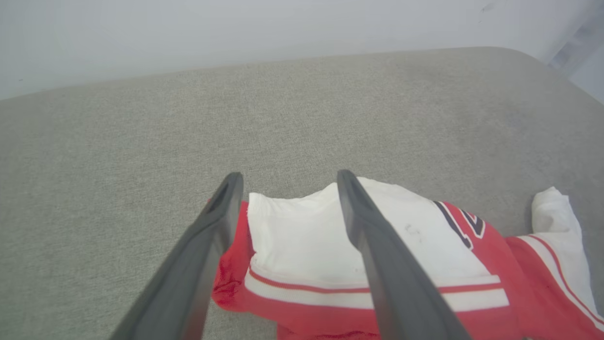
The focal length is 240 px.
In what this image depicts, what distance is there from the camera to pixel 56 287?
6.88 inches

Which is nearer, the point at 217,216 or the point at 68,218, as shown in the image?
the point at 217,216

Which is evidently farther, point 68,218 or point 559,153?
point 559,153

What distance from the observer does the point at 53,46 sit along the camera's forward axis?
16.24 inches

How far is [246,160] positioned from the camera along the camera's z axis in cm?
25.1

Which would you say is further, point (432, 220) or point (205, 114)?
point (205, 114)

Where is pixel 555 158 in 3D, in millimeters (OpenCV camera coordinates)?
(324, -14, 288)

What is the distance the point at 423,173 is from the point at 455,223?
86 millimetres

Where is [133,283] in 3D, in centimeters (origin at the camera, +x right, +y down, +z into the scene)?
(-12.9, 8.7, 18.0)

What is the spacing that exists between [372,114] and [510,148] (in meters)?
0.18

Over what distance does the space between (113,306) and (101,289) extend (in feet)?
0.06

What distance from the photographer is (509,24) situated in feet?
2.20

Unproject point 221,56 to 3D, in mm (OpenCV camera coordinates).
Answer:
(-181, -255, 519)

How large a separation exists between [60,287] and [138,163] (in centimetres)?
12.2

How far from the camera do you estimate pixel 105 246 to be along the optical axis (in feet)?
0.64

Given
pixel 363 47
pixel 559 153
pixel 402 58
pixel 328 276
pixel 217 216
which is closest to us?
pixel 217 216

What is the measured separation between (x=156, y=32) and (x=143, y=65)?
8.1 centimetres

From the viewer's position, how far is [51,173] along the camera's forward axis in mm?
233

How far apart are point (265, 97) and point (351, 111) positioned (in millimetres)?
118

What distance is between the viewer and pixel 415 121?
304mm

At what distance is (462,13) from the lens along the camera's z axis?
602 mm

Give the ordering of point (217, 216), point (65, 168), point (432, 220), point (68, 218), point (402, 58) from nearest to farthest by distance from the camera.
point (217, 216)
point (432, 220)
point (68, 218)
point (65, 168)
point (402, 58)

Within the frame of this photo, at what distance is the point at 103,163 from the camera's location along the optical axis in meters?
0.24
